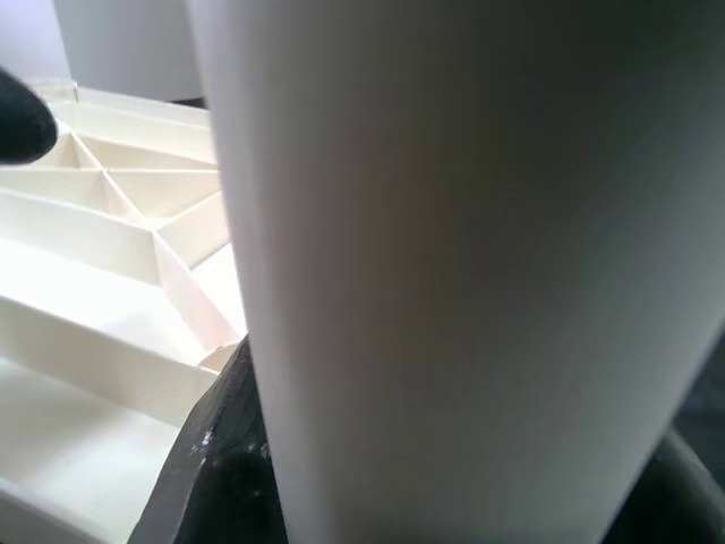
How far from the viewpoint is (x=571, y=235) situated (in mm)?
43

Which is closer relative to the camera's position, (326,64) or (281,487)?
(326,64)

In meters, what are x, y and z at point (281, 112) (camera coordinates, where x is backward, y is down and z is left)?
(-0.045, -0.015, 0.008)

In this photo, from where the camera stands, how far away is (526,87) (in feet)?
0.125

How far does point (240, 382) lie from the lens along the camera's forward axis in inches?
2.57

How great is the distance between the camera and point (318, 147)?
0.146 feet

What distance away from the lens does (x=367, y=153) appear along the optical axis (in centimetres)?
4.3

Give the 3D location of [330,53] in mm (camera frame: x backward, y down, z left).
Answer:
(-40, -19, 3)

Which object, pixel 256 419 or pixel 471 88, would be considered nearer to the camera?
pixel 471 88

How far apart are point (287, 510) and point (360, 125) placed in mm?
51

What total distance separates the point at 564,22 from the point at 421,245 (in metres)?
0.022

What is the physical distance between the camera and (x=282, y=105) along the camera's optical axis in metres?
0.045

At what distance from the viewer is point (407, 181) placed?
0.140 ft

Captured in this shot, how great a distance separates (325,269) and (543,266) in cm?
2.2

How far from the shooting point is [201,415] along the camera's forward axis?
2.47 inches
